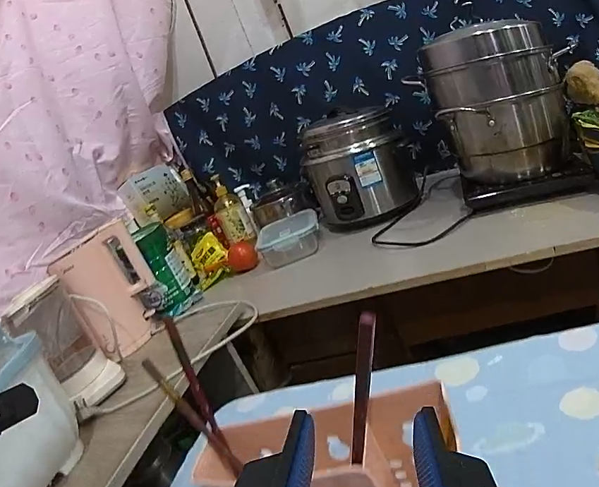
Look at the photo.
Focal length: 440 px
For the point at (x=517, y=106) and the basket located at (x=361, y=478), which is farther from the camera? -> The point at (x=517, y=106).
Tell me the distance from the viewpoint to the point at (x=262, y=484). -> 8.2 centimeters.
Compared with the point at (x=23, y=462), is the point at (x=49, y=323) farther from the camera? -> Yes.
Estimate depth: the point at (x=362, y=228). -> 101.7 centimeters.
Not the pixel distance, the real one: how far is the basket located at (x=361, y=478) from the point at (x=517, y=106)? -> 74.0 centimeters.
